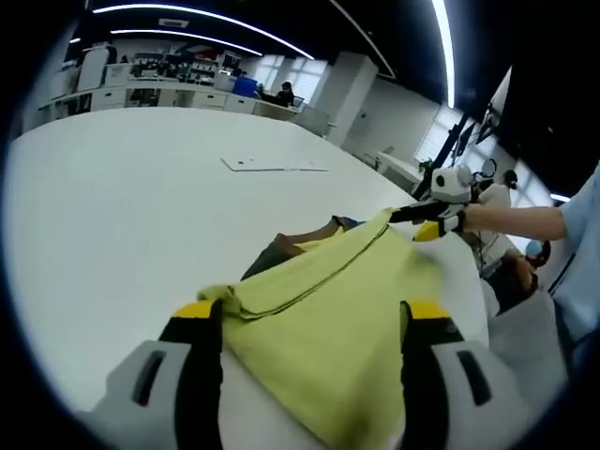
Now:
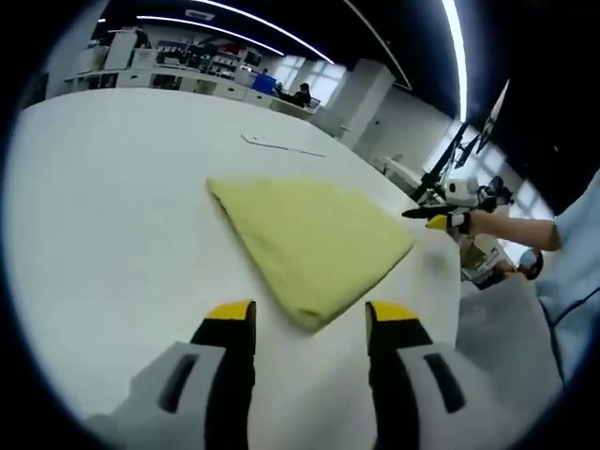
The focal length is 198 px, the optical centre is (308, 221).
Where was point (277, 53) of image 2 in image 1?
[255, 54]
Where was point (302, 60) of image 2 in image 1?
[281, 59]
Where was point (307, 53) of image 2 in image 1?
[287, 52]
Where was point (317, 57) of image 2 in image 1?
[296, 54]
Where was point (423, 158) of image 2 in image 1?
[413, 148]
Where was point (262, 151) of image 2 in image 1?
[252, 181]
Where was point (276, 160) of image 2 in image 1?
[272, 194]
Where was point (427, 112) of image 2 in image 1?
[414, 100]
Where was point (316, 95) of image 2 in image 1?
[299, 93]
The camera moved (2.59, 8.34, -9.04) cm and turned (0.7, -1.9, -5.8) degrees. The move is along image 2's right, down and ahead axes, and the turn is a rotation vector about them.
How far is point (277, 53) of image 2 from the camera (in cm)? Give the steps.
Match in image 1: (255, 54)
Lens distortion: too large to triangulate
Depth by eye ≈ 517.5 cm
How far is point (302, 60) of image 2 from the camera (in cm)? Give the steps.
Match in image 1: (281, 59)
Lens distortion: too large to triangulate
Depth by eye ≈ 488.6 cm
